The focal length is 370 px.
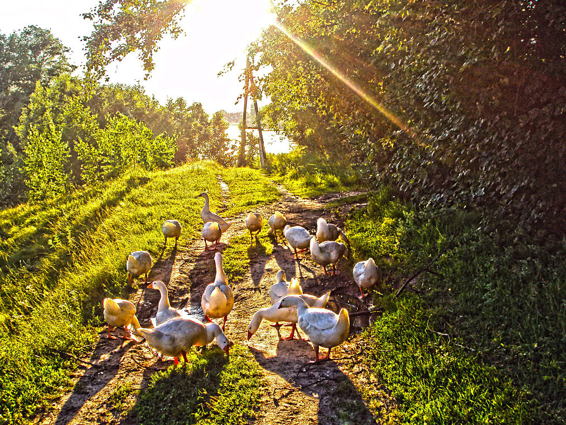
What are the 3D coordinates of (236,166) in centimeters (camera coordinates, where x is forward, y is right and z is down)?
(2983, -369, -368)

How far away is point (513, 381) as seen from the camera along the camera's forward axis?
3.74 meters

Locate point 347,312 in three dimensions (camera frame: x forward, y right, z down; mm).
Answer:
(4458, 765, 1189)

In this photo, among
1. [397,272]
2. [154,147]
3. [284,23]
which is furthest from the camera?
[154,147]

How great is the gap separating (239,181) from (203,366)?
14301 mm

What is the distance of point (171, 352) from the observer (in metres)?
4.59

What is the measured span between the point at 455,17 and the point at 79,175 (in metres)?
35.3

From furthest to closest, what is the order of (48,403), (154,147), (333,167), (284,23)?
(154,147) > (333,167) > (284,23) > (48,403)

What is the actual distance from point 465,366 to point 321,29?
834 centimetres

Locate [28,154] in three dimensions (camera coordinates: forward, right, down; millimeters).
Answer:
(21673, -14729, -3381)

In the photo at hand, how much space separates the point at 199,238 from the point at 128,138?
17285 millimetres

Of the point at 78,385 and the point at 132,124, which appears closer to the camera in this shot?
the point at 78,385

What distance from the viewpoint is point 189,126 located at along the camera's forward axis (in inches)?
2061

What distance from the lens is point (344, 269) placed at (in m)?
7.15

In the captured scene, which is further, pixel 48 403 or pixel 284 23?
pixel 284 23

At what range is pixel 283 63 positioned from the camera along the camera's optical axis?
1114 centimetres

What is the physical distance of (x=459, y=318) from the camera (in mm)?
4743

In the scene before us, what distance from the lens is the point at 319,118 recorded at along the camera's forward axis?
1881cm

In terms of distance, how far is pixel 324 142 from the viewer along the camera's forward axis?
20.5m

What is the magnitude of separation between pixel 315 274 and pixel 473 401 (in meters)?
3.96

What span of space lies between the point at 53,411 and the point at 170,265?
4.05 meters

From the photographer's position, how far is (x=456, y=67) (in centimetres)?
564
